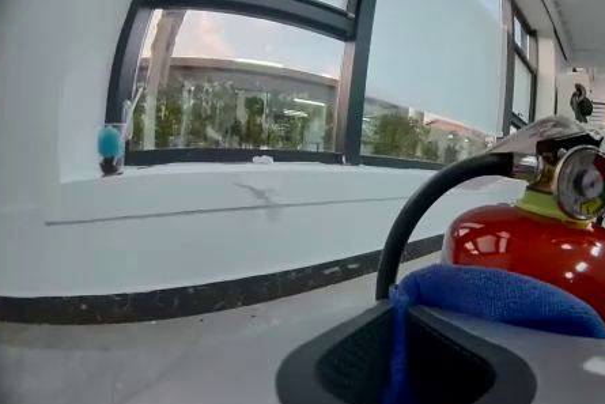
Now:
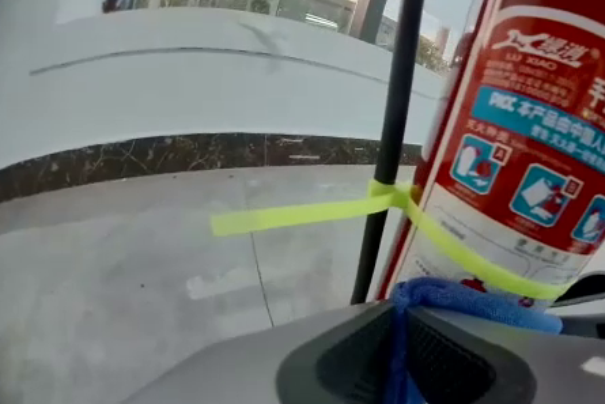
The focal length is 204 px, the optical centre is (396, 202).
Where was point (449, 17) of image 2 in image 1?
[422, 102]
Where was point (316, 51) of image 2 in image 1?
[307, 192]
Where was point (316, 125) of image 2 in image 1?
[320, 254]
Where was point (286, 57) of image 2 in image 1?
[282, 205]
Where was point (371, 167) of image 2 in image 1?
[377, 275]
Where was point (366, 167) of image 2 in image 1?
[370, 276]
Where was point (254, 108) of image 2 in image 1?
[263, 253]
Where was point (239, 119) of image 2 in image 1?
[251, 264]
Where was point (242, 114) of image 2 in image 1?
[253, 260]
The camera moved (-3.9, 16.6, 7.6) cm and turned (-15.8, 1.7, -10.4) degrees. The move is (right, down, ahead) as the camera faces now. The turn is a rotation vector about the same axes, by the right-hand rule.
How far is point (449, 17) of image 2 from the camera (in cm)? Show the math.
In image 1: (422, 102)
Lens distortion: too large to triangulate
Estimated depth ≈ 91.8 cm
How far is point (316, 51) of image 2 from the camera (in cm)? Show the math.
In image 1: (307, 192)
Lens distortion: too large to triangulate
Estimated depth ≈ 43.3 cm
